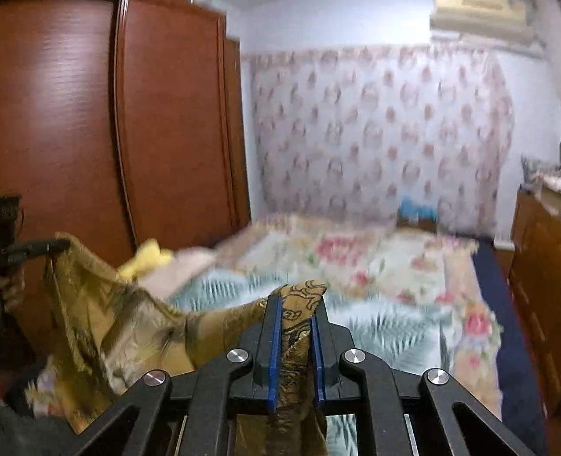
line length the surface at [458, 184] to the surface at [333, 247]: 1.24 m
camera depth of the leaf-print sheet seen at [384, 322]: 0.51 m
